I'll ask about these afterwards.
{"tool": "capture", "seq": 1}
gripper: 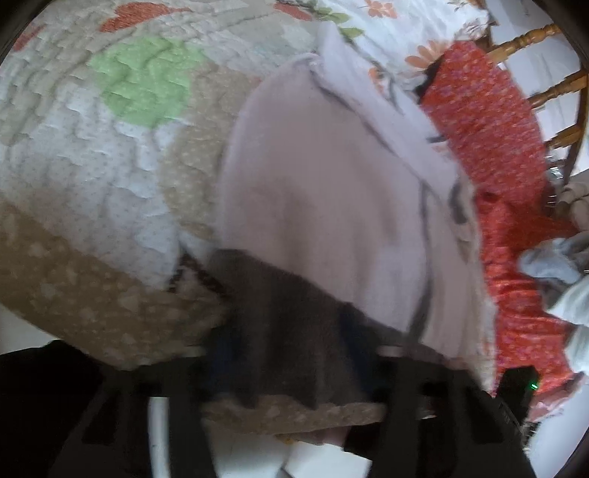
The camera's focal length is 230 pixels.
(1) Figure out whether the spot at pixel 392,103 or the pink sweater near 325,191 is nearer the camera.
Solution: pink sweater near 325,191
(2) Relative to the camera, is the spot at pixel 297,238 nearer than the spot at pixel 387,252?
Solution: yep
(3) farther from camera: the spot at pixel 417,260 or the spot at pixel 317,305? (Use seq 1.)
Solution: spot at pixel 417,260
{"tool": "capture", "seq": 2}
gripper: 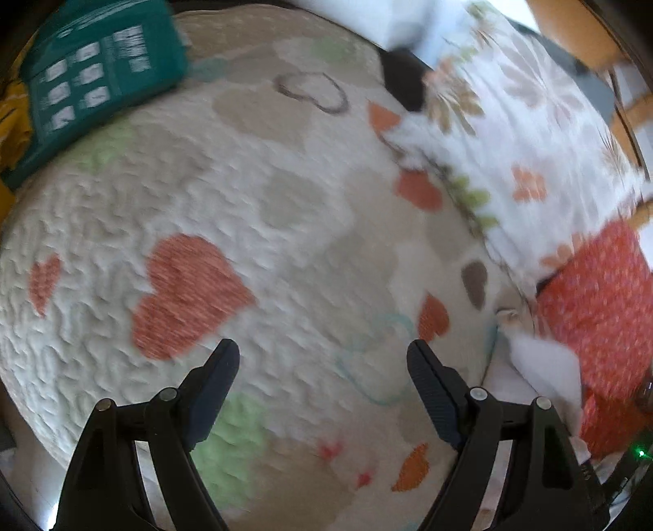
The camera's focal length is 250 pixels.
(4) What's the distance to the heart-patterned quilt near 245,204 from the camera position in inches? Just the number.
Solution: 7.8
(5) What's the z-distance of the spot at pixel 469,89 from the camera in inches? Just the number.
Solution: 10.6
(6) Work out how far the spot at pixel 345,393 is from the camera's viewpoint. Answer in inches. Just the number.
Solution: 7.6
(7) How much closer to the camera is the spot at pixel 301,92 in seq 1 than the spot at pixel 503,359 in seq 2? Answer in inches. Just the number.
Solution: 4.2
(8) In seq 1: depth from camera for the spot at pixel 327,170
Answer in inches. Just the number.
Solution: 6.5
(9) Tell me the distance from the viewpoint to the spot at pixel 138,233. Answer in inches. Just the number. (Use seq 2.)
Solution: 5.9
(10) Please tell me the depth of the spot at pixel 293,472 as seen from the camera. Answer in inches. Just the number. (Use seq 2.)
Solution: 5.8
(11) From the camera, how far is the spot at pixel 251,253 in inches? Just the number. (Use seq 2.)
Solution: 7.5
